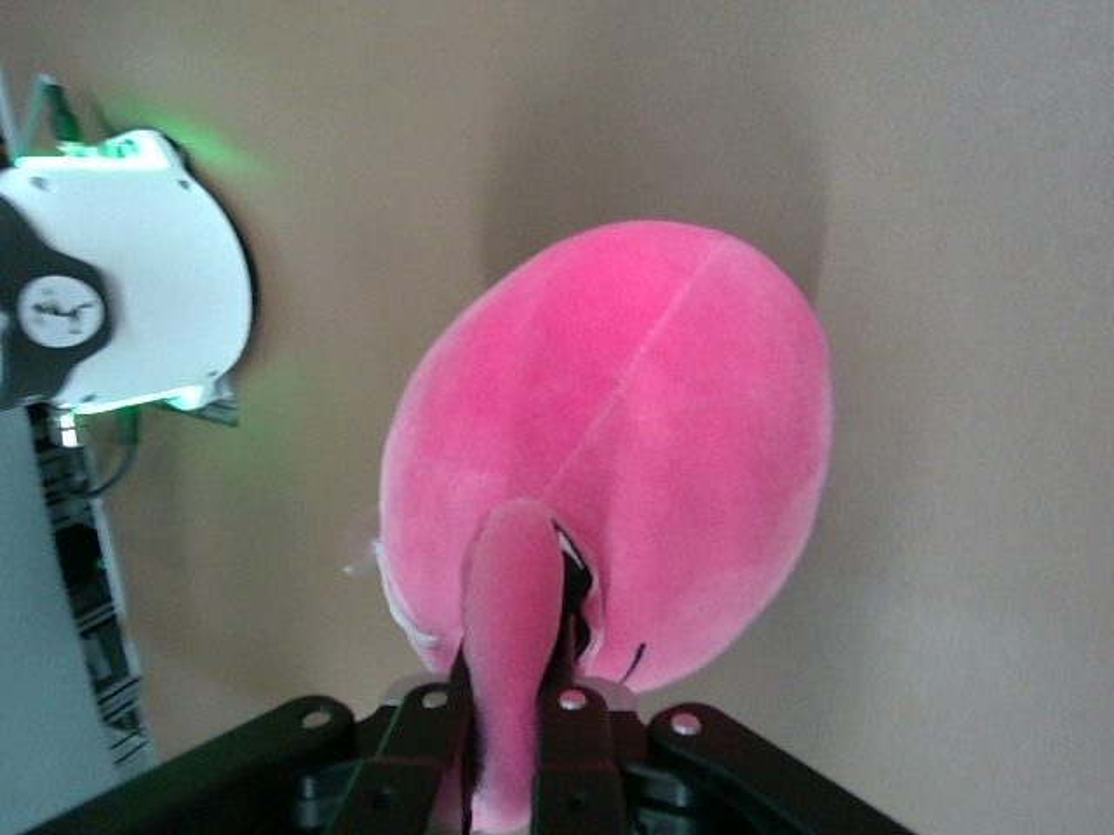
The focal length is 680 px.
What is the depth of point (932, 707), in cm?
31.4
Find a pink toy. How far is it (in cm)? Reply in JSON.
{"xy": [624, 404], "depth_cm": 16.8}
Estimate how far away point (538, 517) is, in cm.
13.4
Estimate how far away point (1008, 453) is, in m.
0.266
